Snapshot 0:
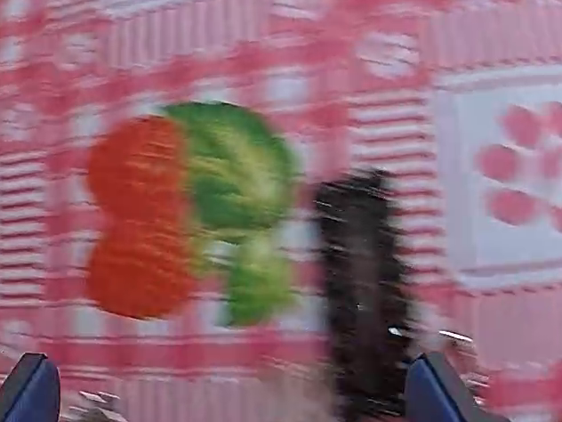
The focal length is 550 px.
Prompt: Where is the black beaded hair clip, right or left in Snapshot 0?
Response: right

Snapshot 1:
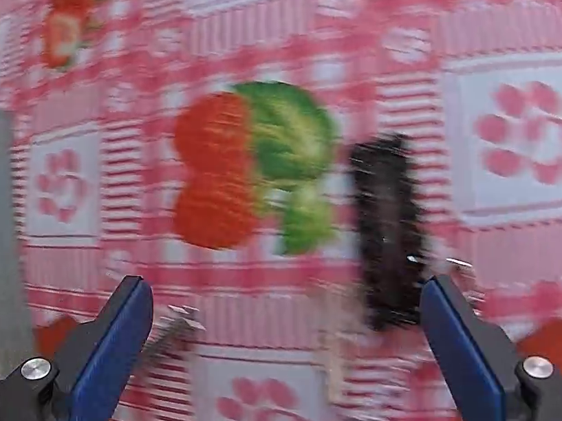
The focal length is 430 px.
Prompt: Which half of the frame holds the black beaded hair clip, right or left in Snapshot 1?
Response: right

